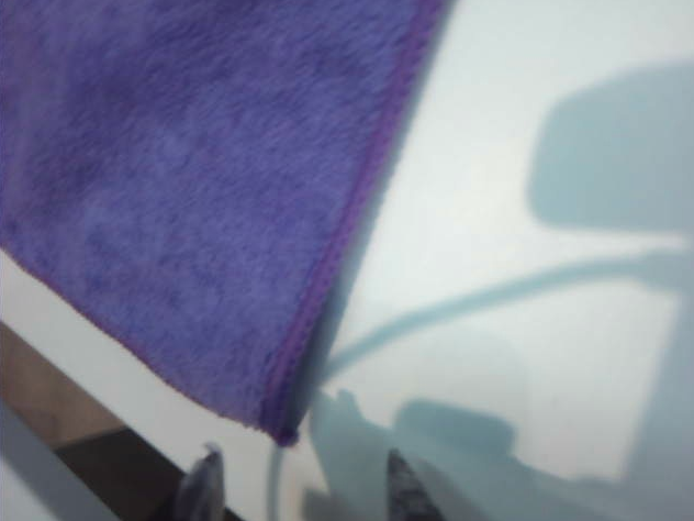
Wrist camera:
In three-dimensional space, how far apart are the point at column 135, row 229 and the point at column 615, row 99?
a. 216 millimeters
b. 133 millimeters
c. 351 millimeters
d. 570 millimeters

b.

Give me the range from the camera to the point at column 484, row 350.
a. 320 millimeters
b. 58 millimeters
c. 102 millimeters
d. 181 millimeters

c.

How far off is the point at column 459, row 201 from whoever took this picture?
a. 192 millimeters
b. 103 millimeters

b.

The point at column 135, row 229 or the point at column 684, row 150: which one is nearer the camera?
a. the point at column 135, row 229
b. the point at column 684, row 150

b.

